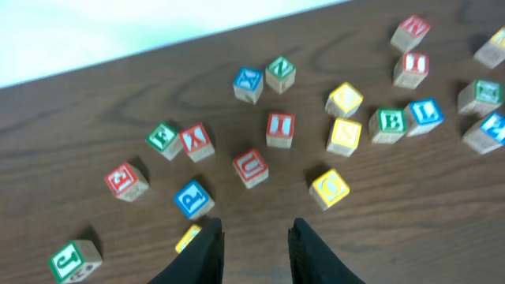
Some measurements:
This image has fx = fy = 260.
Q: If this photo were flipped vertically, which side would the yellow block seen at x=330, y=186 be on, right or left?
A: right
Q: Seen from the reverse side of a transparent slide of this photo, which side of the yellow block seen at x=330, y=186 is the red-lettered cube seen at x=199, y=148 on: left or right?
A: right
